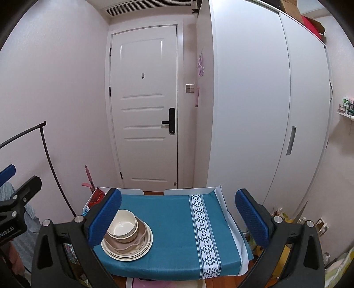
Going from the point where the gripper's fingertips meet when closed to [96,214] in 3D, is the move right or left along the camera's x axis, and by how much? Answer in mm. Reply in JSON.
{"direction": "left", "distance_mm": 56}

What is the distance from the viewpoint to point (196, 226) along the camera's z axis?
1.639 feet

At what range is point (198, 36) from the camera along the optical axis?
93.8cm

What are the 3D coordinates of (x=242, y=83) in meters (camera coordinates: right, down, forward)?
(0.383, -0.393, 0.648)

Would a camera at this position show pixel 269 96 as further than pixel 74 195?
No

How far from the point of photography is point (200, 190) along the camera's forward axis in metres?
0.699

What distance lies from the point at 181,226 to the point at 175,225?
2.5 cm

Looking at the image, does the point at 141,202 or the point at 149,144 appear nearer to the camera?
the point at 141,202

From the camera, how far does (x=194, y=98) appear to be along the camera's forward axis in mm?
1374

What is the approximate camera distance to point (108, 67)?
116.7cm

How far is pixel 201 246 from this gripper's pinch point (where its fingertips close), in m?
0.428

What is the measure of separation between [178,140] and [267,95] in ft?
3.583

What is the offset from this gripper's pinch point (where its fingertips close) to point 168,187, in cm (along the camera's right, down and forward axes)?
(-11.8, 46.6, 171.9)

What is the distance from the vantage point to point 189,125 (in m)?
1.496

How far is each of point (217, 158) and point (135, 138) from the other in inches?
42.12

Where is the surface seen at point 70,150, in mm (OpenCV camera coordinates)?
(-804, -6, 797)

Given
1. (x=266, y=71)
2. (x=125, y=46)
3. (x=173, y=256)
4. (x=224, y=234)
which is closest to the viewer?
(x=173, y=256)

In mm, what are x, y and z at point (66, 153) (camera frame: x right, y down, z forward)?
(-805, 13, 751)

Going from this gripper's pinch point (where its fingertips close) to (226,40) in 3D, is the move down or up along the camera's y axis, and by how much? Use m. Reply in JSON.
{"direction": "up", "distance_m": 0.669}

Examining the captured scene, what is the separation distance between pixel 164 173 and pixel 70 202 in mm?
1211

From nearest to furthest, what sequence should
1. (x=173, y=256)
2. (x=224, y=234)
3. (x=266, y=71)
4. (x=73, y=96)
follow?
(x=173, y=256)
(x=224, y=234)
(x=266, y=71)
(x=73, y=96)

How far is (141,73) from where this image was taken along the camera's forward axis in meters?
1.263

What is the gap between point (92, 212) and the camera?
0.245ft

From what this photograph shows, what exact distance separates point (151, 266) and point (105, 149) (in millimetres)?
1359

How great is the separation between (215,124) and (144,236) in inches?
26.19

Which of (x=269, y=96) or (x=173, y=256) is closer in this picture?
(x=173, y=256)

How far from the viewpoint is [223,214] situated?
548 millimetres
